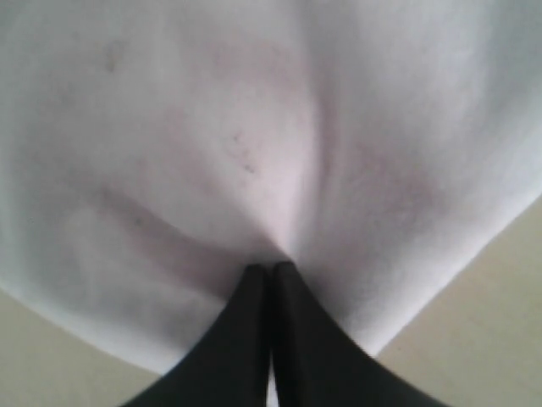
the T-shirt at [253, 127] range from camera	110mm.
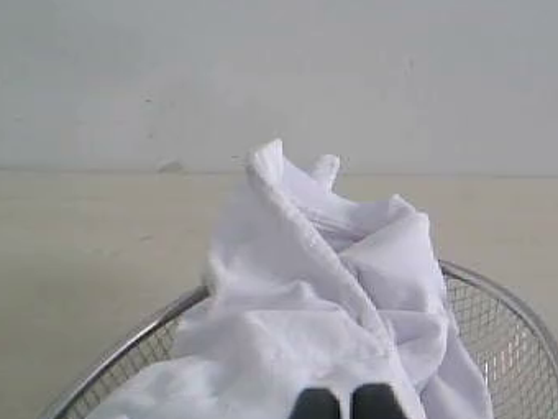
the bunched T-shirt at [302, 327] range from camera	364mm.
